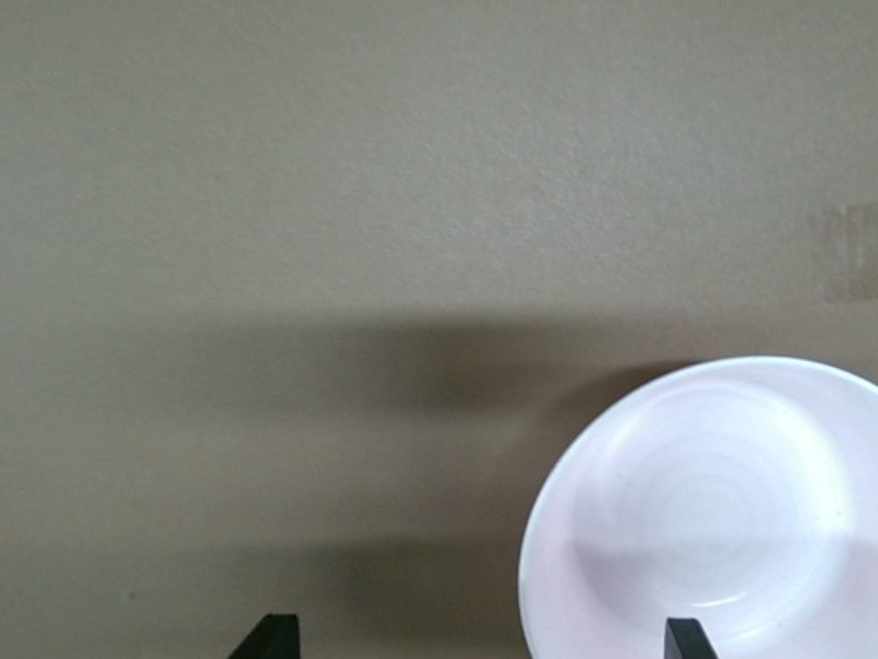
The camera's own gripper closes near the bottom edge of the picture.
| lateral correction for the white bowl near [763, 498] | Right. |
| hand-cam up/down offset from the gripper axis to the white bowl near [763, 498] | Up 1.9 cm. |
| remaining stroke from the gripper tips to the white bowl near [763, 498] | 5.5 cm. |
